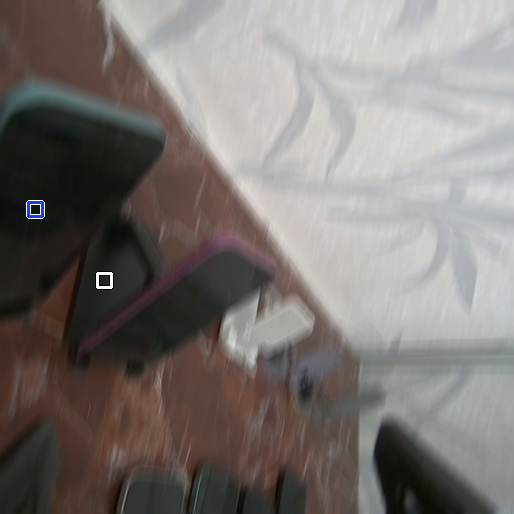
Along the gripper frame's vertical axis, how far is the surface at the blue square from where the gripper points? I'd say 3.0 cm up.
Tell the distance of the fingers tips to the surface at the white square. It's 23.6 cm.
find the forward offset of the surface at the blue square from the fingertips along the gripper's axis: About 8.0 cm, forward only.
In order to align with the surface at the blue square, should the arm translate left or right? Pretty sure it's left.
